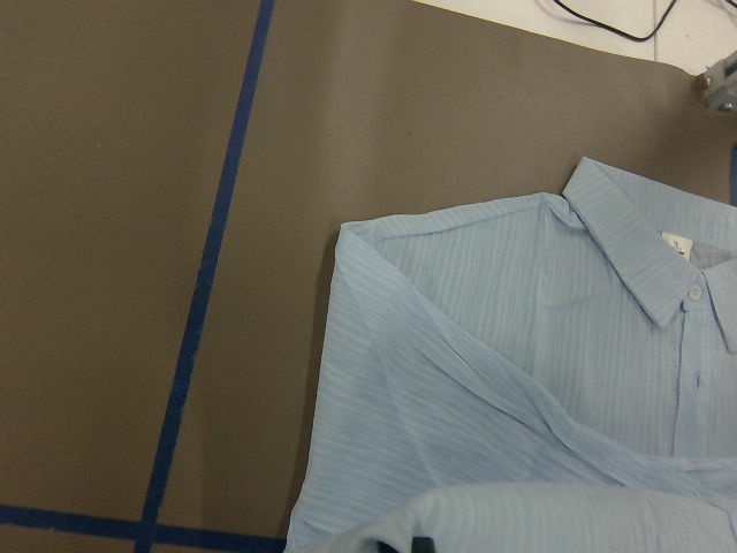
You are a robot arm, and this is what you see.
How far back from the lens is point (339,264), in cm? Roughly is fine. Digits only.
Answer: 36
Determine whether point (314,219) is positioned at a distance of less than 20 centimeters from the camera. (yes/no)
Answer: No.
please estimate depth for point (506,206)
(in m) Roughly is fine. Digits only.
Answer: 0.40
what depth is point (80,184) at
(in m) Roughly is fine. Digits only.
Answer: 0.34
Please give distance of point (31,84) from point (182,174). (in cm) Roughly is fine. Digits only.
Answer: 11
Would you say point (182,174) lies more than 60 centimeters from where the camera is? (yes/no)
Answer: No.
